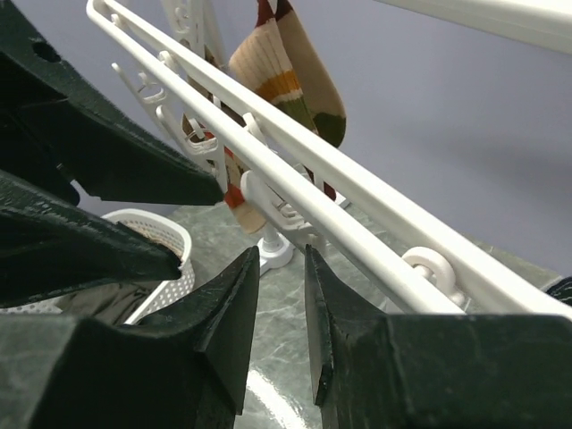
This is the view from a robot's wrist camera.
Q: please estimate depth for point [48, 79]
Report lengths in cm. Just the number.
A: 12.3
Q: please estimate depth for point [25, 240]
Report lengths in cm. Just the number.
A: 11.6
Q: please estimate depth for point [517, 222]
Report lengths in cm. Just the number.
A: 49.4
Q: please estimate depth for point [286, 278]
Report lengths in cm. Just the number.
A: 56.1
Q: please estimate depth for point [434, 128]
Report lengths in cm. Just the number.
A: 51.3
